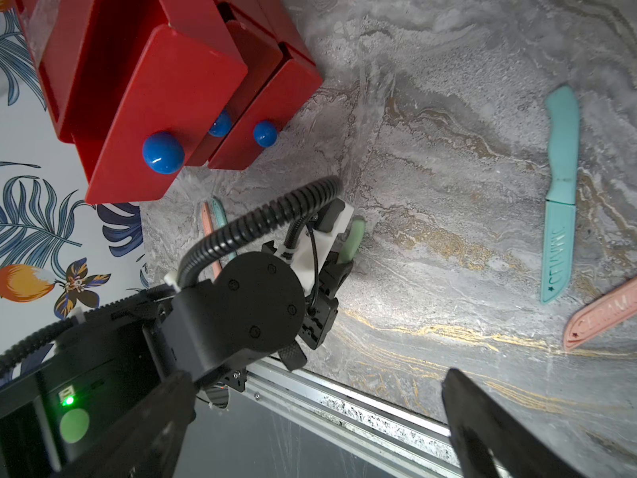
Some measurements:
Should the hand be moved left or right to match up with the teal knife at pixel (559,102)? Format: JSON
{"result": "right"}

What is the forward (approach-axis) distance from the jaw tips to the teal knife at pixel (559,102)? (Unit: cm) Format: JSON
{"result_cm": 18.2}

